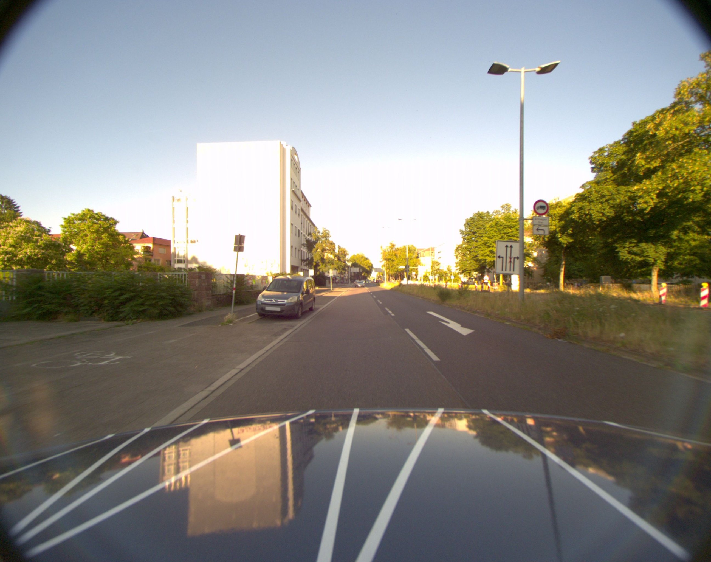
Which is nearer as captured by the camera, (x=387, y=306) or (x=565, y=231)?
(x=387, y=306)

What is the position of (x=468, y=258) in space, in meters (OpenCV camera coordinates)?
(24.45, -5.53, 54.55)

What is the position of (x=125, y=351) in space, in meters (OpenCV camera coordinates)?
(-5.34, 1.57, 5.77)

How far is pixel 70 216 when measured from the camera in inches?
1589

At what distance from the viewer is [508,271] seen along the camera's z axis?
1185cm

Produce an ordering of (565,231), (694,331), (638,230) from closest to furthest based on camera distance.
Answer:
1. (694,331)
2. (638,230)
3. (565,231)

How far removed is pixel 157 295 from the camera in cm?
869

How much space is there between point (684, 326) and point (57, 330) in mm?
16501

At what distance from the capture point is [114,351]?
18.9 ft

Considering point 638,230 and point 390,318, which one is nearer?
point 390,318

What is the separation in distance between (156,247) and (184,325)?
73428 millimetres

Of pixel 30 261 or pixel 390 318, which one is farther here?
pixel 30 261

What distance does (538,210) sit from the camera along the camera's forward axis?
893cm

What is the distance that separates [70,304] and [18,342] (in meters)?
2.73

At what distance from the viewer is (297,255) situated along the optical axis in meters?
42.5

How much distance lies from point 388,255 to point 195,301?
44034mm

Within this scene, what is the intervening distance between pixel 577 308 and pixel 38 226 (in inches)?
2925

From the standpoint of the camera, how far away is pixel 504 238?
4168 centimetres

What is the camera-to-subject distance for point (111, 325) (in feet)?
27.3

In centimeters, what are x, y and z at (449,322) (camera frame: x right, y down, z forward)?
(345, 143, 930)

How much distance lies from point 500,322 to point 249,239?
35.9m

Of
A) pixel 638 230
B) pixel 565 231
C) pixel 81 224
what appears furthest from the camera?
pixel 81 224

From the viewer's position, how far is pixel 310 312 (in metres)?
13.1
